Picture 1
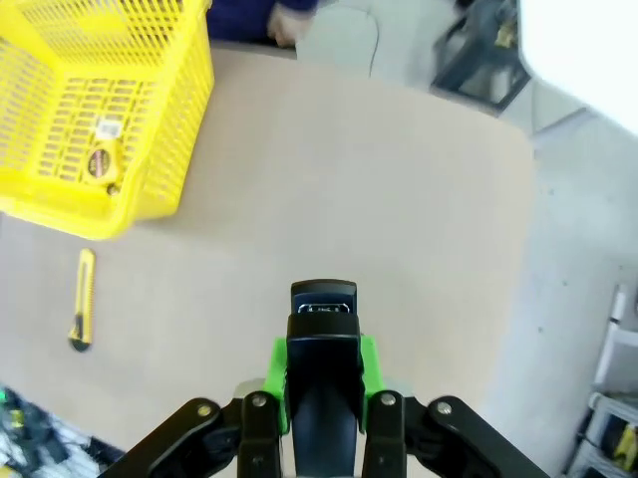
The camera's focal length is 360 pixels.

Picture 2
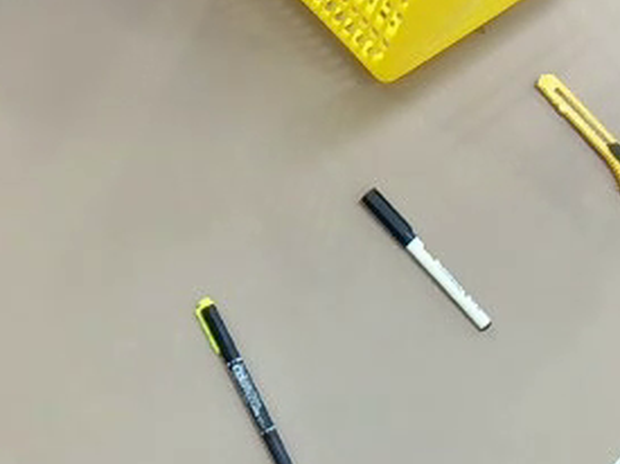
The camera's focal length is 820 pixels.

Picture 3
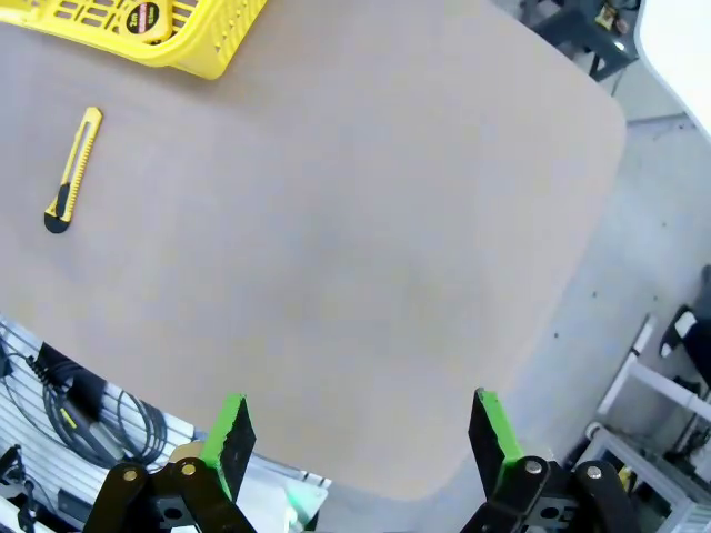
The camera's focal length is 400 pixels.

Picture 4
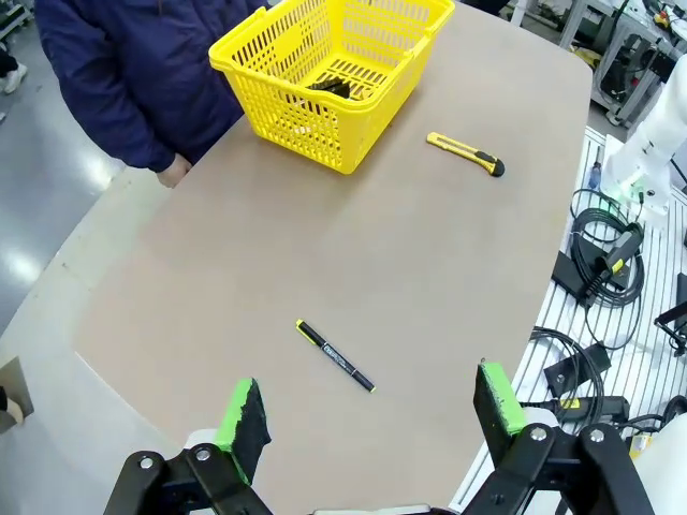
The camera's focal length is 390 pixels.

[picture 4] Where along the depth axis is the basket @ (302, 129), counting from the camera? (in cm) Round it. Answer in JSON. {"value_cm": 54}
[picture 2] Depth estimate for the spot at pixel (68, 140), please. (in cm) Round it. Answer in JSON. {"value_cm": 58}
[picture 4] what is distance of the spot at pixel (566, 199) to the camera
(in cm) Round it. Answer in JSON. {"value_cm": 61}
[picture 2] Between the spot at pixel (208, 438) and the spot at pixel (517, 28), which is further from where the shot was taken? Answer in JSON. {"value": "spot at pixel (517, 28)"}
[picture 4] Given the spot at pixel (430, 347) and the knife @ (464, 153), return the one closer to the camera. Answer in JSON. {"value": "spot at pixel (430, 347)"}
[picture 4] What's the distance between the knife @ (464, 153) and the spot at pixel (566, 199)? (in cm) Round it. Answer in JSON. {"value_cm": 20}
